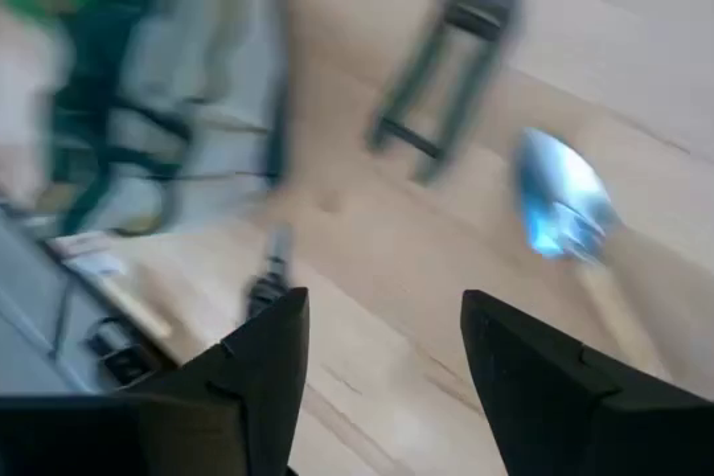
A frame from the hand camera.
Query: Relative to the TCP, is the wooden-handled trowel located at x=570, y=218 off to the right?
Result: Yes
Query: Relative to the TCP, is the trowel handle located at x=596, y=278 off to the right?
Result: Yes
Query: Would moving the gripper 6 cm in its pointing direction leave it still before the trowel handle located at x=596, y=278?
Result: Yes
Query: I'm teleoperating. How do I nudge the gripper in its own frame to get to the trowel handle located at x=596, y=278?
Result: 0.131 m right, 0.053 m down, 0.124 m forward.
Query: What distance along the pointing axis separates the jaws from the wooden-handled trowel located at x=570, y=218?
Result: 0.131 m forward.
